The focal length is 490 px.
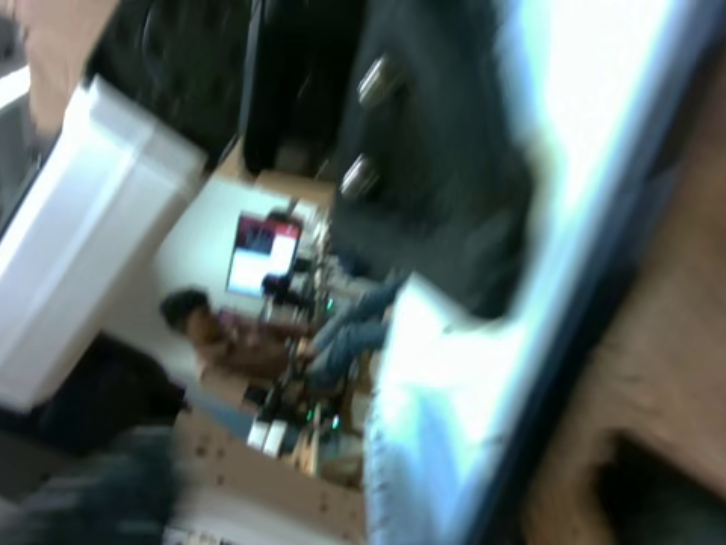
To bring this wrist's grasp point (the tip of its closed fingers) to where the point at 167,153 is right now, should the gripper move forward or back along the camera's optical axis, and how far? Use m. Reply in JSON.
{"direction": "forward", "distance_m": 0.096}

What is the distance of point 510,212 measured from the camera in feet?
0.186

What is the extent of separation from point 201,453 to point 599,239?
33.1 centimetres

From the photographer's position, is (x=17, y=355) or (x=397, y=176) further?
(x=17, y=355)

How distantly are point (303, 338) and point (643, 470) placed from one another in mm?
2128

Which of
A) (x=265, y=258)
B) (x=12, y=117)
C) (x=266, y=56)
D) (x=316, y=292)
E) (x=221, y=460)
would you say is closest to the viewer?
(x=266, y=56)

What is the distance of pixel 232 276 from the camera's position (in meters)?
2.786

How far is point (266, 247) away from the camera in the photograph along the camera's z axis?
2.791 metres

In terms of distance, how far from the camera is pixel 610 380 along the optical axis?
0.394m

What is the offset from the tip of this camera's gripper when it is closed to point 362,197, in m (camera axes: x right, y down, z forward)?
(-0.007, -0.049, 0.004)

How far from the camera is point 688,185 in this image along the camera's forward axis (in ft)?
1.172

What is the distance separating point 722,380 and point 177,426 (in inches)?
13.86

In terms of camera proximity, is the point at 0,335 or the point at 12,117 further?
the point at 12,117

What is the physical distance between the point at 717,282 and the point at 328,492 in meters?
0.320

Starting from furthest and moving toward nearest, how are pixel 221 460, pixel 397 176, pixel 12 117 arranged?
pixel 12 117
pixel 221 460
pixel 397 176

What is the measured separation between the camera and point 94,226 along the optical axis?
210 millimetres

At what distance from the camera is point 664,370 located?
1.119 feet

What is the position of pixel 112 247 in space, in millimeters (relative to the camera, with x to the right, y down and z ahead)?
(-106, -11, 216)

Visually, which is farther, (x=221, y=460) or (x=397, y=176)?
(x=221, y=460)

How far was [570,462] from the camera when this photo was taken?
41.7 cm

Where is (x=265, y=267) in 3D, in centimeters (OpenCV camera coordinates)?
(-53.8, -3.0, 280.1)

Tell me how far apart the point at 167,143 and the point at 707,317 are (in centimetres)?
34.3

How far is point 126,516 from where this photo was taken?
0.077 metres

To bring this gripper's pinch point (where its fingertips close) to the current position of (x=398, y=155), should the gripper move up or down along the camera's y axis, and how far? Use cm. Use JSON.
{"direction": "up", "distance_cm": 5.6}

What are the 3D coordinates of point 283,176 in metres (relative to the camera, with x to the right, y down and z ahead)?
(-0.021, -0.026, 0.133)

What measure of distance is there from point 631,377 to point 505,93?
38.0 centimetres

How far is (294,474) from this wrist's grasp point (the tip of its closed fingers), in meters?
0.305
